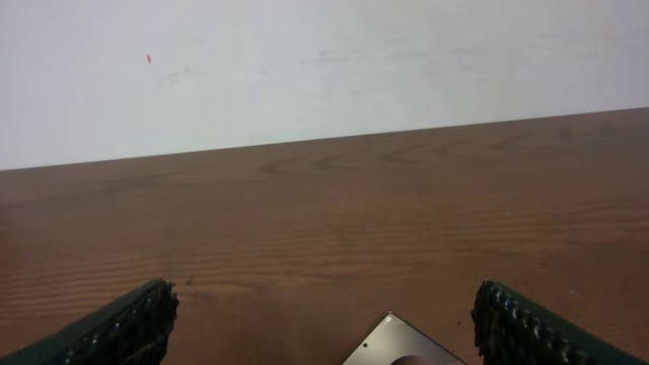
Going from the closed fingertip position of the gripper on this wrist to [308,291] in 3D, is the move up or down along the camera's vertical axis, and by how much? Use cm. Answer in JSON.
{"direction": "down", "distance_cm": 7.0}

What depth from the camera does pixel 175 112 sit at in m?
0.572

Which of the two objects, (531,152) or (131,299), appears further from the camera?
(531,152)

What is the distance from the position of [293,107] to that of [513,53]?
418 mm

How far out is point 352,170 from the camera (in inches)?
20.16

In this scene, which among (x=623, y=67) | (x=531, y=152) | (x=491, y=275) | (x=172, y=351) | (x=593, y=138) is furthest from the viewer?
(x=623, y=67)

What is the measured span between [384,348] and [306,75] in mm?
456

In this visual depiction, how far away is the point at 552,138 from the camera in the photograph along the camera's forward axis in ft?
1.904

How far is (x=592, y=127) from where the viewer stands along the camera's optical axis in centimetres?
61.6

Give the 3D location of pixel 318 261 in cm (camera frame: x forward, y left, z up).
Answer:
(34.7, 0.9, -8.3)

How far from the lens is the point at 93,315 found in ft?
0.232

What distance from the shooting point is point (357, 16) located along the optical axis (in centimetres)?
53.8

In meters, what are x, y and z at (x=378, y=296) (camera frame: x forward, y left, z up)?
(0.303, -0.047, -0.105)

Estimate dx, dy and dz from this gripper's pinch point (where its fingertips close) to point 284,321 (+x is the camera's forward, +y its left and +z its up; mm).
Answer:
(190, 36, -87)

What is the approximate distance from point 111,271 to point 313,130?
39.4 cm

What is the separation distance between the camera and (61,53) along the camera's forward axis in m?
0.506

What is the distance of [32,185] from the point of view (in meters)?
0.523

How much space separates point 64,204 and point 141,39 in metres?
0.274

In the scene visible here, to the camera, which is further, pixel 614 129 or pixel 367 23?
pixel 614 129

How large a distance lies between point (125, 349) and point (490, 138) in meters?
0.630

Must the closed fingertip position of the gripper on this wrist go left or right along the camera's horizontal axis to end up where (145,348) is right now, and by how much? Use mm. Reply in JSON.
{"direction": "left", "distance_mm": 46}

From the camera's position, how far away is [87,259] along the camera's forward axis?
1.200 ft

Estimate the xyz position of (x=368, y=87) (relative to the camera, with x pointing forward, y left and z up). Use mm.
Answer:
(598, -75, 172)

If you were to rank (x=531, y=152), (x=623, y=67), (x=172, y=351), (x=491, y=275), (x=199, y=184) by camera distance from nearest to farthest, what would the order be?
1. (x=172, y=351)
2. (x=491, y=275)
3. (x=199, y=184)
4. (x=531, y=152)
5. (x=623, y=67)

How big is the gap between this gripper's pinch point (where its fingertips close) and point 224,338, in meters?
0.219

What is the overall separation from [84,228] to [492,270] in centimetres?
48.2

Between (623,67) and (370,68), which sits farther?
(623,67)
